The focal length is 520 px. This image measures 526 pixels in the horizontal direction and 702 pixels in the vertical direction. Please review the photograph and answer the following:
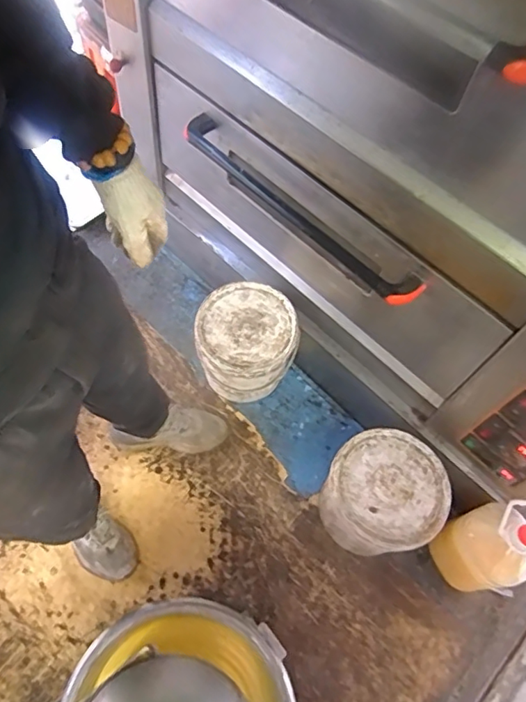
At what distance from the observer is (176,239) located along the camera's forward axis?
4.950 ft

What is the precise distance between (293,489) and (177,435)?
311 millimetres

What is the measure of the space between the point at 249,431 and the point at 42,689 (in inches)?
26.98

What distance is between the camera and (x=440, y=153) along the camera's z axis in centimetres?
77.5

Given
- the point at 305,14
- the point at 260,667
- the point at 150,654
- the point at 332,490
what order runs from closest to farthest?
the point at 150,654
the point at 305,14
the point at 260,667
the point at 332,490

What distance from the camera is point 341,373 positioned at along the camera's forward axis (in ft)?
4.468

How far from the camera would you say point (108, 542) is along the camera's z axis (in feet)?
3.687

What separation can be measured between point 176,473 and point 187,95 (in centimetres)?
85.2

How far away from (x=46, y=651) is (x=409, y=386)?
0.946 metres

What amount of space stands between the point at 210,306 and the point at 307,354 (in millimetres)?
312

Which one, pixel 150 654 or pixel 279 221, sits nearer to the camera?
pixel 150 654

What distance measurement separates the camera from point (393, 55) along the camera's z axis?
708 millimetres

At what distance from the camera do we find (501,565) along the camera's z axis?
3.290ft

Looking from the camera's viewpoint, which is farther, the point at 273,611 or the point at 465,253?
the point at 273,611

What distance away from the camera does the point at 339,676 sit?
1.107m

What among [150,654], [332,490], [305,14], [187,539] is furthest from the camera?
[187,539]

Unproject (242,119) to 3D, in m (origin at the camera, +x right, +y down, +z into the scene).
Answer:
(-0.040, -0.446, 0.991)

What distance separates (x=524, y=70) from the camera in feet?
1.826

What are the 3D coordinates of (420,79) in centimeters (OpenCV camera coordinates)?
(21.2, -36.7, 70.2)

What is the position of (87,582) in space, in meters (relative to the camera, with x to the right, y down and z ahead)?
(-0.385, 0.505, 1.134)

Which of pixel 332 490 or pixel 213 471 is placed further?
pixel 213 471

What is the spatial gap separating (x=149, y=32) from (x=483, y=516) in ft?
3.987

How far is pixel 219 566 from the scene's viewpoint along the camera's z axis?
1175 mm
